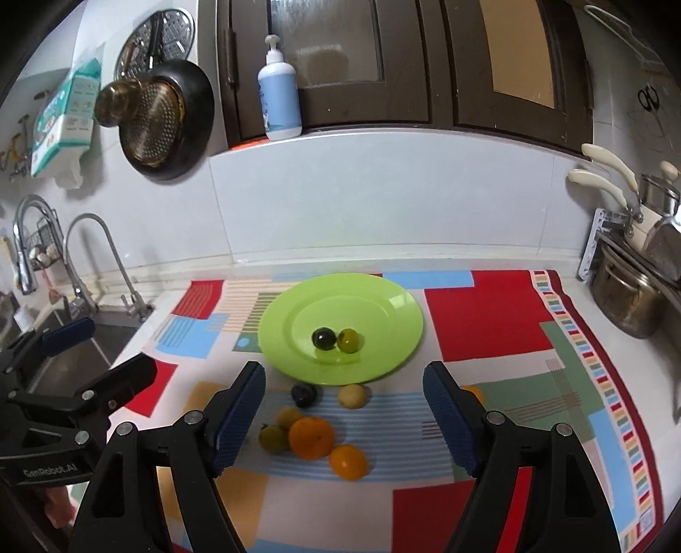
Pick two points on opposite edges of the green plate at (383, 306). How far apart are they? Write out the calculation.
Physical span ≈ 21.5 cm
Opposite edges: (258, 338), (423, 320)
Span in the image = √((423 − 258)² + (338 − 320)²) = 166 px
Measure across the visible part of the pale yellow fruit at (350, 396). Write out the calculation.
Physical span ≈ 2.9 cm
Opposite edges: (337, 396), (367, 396)
Span in the image = 367 − 337 = 30 px
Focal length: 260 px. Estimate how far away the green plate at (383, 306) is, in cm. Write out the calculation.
Depth = focal length × physical span / span in the image = 260 × 21.5 / 166 = 33.7 cm
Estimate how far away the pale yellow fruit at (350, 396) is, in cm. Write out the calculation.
Depth = focal length × physical span / span in the image = 260 × 2.9 / 30 = 25.1 cm
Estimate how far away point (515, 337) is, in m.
0.30
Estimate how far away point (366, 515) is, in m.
0.16
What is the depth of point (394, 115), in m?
0.36
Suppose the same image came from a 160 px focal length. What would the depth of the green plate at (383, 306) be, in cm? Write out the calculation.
Depth = focal length × physical span / span in the image = 160 × 21.5 / 166 = 20.7 cm
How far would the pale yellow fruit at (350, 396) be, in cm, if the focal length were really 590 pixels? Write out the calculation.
Depth = focal length × physical span / span in the image = 590 × 2.9 / 30 = 57.0 cm
